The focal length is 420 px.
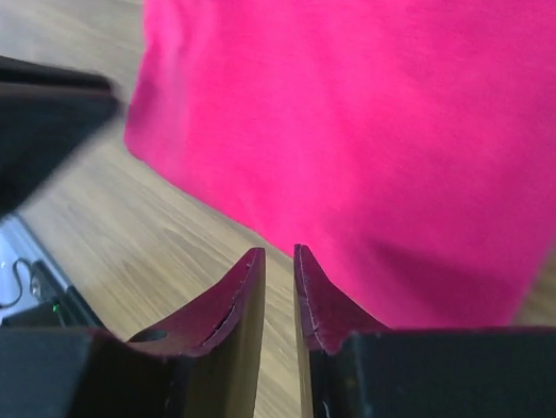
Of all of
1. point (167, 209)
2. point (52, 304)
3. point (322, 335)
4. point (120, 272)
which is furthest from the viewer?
point (52, 304)

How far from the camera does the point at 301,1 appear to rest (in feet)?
0.563

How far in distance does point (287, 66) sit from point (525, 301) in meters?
0.133

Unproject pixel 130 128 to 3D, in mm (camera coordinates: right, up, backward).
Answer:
(-104, 57, -298)

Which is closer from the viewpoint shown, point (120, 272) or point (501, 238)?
point (501, 238)

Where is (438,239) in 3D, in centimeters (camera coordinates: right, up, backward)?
(5.8, -1.1, -15.0)

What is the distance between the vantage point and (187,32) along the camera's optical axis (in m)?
0.229

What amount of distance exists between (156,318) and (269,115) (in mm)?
240

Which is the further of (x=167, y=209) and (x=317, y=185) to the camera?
(x=167, y=209)

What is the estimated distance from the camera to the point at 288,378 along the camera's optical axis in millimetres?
250

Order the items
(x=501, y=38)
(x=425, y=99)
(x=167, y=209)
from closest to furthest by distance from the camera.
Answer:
(x=501, y=38)
(x=425, y=99)
(x=167, y=209)

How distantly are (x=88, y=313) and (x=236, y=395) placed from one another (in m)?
0.461

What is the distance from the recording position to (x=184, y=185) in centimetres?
25.8

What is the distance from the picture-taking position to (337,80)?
0.555 ft

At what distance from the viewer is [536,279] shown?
138 mm

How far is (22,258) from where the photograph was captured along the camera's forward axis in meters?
0.634

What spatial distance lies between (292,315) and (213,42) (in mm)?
151

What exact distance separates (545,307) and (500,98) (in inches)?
2.84

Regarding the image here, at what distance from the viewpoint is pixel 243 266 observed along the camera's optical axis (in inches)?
4.78

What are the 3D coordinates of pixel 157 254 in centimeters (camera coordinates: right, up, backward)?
(-9.6, -3.6, -34.0)

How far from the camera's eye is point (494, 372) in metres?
0.031

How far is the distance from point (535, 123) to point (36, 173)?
0.706ft

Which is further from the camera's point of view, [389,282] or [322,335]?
[389,282]
